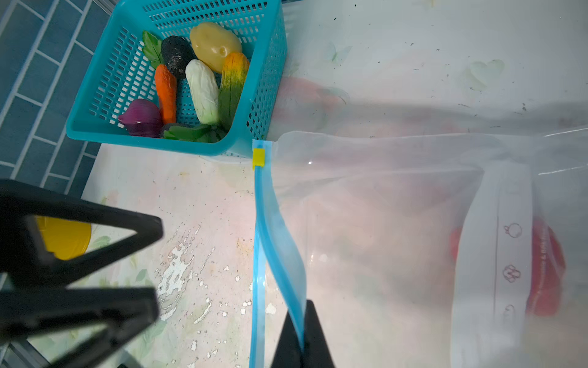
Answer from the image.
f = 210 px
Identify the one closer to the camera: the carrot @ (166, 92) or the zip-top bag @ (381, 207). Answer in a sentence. Checking the carrot @ (166, 92) against the zip-top bag @ (381, 207), the one with less depth is the zip-top bag.
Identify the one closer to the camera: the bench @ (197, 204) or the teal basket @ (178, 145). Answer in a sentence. Checking the bench @ (197, 204) against the teal basket @ (178, 145), the one with less depth is the teal basket.
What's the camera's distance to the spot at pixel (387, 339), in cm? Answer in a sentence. The spot at pixel (387, 339) lies at roughly 22.4 centimeters from the camera.
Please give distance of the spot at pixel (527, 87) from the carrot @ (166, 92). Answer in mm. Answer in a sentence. From the spot at pixel (527, 87) to the carrot @ (166, 92) it is 541 millimeters.
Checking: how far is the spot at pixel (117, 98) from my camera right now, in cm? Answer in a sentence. The z-distance from the camera to the spot at pixel (117, 98) is 38.9 centimeters.
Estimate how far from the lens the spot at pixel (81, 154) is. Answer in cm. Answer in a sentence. The estimated depth of the spot at pixel (81, 154) from the camera is 49.6 centimeters.
